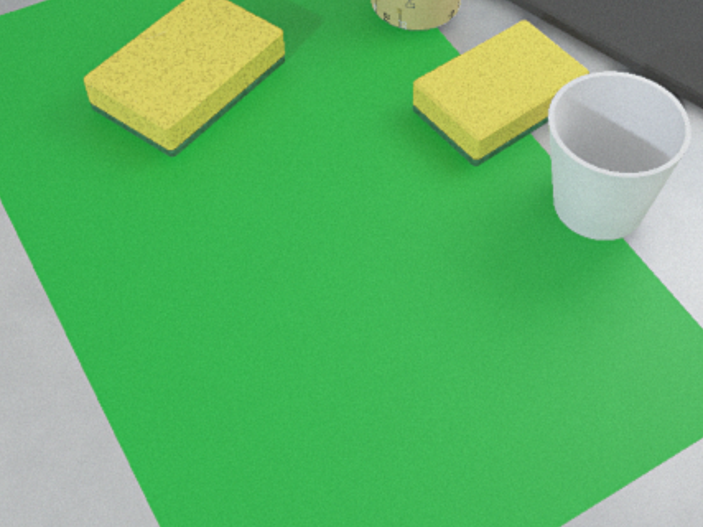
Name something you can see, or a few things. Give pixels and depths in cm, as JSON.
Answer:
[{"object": "cup", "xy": [613, 140], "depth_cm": 68.5}, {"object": "sponge", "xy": [494, 91], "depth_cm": 71.0}]

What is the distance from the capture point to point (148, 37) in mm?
742

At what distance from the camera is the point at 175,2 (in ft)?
2.64

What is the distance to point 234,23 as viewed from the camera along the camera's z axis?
748mm

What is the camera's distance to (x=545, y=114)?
28.36 inches

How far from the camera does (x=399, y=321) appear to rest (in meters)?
0.64

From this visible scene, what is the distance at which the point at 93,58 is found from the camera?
0.77 metres
